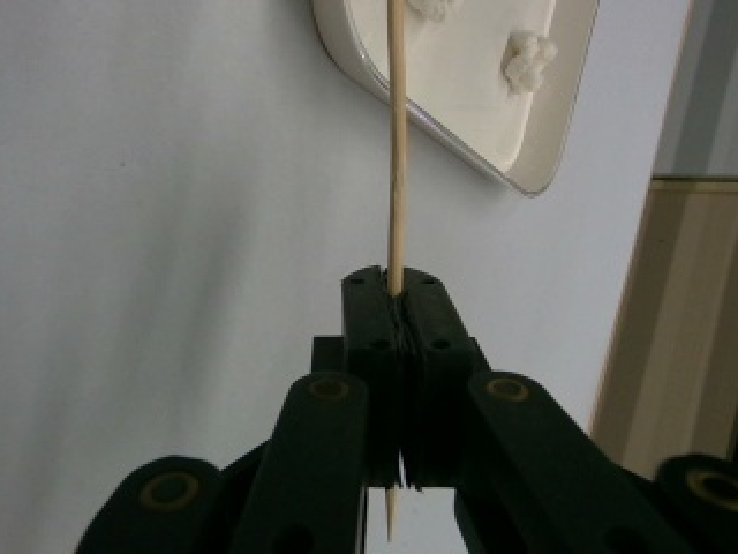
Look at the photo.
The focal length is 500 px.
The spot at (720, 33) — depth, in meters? 1.205 m.
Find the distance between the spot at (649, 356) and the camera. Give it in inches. 49.2 in.
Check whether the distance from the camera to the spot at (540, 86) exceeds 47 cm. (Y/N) N.
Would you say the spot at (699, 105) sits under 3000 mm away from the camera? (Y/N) Y.
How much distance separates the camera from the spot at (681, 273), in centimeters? 122.0 cm.
